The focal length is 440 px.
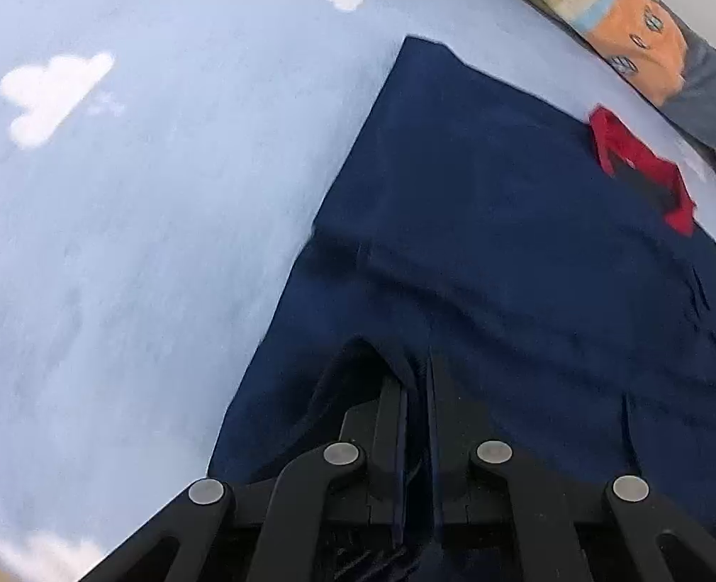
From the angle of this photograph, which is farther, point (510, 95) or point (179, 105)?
point (510, 95)

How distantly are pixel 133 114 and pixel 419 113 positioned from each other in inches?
8.29

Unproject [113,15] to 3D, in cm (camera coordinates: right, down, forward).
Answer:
(-21.7, -22.1, 27.1)

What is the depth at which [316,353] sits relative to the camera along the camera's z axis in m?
0.21

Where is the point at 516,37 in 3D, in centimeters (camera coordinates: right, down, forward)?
(19.1, -31.6, 45.3)

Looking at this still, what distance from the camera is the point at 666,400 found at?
28.5 centimetres

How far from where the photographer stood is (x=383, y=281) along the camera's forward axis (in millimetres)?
243

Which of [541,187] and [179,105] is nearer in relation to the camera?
[179,105]

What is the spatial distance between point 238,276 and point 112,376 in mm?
87

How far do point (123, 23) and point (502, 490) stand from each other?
1.279 ft

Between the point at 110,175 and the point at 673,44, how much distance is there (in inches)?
29.94

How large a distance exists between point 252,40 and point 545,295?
0.992 feet

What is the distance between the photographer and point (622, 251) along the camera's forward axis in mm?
331

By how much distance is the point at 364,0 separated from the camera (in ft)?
1.24

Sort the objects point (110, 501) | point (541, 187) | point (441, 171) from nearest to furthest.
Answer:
point (110, 501) → point (441, 171) → point (541, 187)

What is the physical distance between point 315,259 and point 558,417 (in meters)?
0.18

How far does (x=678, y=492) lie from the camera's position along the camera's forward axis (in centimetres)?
25.1

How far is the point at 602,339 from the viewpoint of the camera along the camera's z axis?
288 millimetres

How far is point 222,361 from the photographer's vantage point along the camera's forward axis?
209 millimetres

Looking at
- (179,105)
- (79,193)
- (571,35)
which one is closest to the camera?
(79,193)

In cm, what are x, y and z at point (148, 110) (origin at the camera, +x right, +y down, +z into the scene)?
(-14.4, -11.5, 25.0)

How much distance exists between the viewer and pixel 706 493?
259 mm
